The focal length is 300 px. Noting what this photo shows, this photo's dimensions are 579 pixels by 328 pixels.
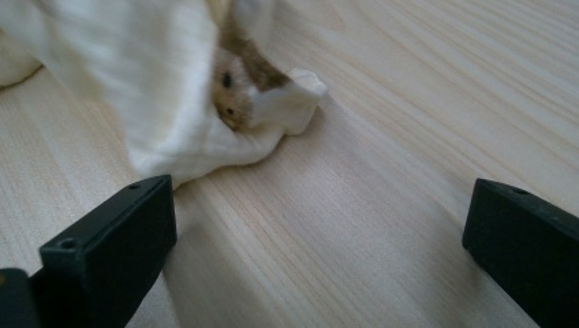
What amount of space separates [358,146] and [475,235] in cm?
4.8

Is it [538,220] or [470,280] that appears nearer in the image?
[538,220]

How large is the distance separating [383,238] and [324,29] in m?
0.101

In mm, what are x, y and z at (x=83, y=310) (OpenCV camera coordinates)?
(-35, 25, 50)

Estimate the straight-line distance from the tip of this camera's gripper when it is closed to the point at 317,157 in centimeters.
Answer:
0.9

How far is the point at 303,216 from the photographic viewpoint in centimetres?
10.0

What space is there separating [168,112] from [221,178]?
35 mm

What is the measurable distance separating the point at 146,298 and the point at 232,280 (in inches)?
1.02

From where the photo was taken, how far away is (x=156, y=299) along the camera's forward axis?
0.089m

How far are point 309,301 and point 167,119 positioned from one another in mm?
66

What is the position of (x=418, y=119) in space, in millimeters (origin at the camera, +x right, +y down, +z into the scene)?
(52, -18, 118)

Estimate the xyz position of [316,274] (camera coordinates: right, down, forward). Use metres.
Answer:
(0.008, 0.034, 0.092)

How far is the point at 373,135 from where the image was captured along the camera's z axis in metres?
0.115

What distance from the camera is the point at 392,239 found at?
0.316 feet

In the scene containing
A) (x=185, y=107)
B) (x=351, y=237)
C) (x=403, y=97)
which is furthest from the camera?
(x=403, y=97)

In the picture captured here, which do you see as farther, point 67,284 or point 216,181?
point 216,181

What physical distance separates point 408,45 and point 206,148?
109 mm

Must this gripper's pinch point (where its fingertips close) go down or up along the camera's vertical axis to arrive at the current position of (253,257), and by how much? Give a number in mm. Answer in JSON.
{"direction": "down", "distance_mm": 23}

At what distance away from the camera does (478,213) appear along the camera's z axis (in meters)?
0.078

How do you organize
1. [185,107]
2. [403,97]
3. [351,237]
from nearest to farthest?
1. [185,107]
2. [351,237]
3. [403,97]

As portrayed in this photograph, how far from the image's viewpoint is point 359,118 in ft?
0.389

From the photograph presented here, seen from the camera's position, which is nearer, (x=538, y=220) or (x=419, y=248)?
(x=538, y=220)

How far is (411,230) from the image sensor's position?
98mm

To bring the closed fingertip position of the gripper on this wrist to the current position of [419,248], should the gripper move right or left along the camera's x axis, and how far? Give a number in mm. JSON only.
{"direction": "right", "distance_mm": 33}

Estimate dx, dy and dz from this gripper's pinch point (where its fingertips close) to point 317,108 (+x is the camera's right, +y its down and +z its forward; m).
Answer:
(0.003, -0.029, 0.008)

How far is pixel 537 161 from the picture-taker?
4.30 inches

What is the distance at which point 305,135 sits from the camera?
0.115 m
